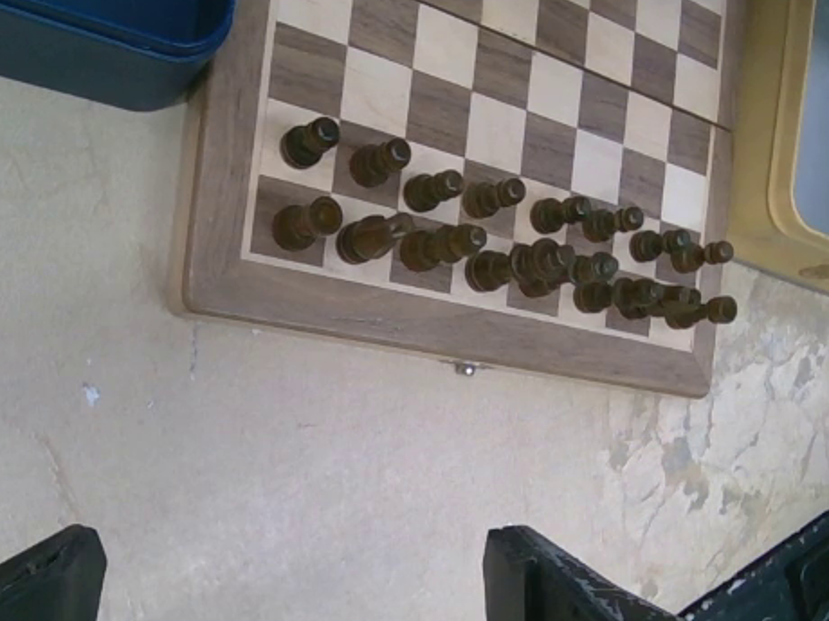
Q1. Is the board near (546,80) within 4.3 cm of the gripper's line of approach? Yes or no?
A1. No

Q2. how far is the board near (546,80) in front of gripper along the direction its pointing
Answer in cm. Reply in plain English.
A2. The approach depth from the fingertips to the board near (546,80) is about 27.0 cm.

